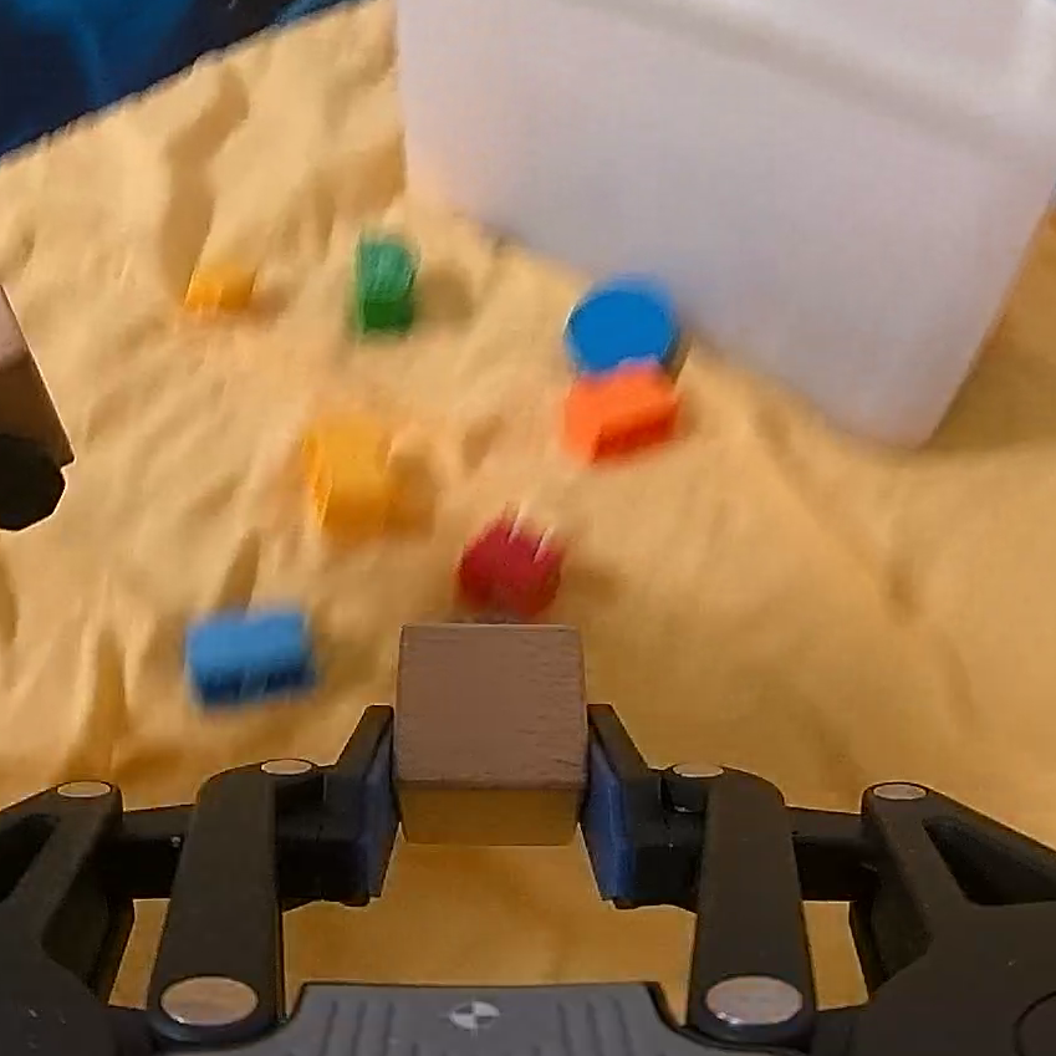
| the blue disc at column 626, row 320 width, estimated | 1.5 inches |
